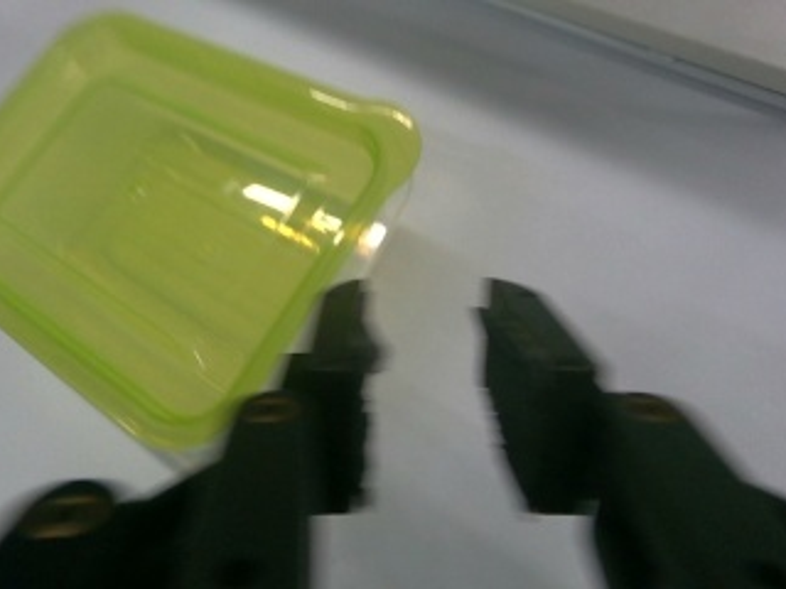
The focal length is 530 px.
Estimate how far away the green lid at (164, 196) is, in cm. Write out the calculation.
Physical size ≈ 15.3 cm
Edges: (39, 358), (265, 67)
Size in pixels = √((265 - 39)² + (358 - 67)²) = 368 px
Distance = focal length · physical size / size in pixels = 530 · 15.3 / 368 = 22.0 cm
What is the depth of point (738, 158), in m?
0.18
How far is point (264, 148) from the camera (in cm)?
22.1
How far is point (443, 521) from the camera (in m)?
0.16
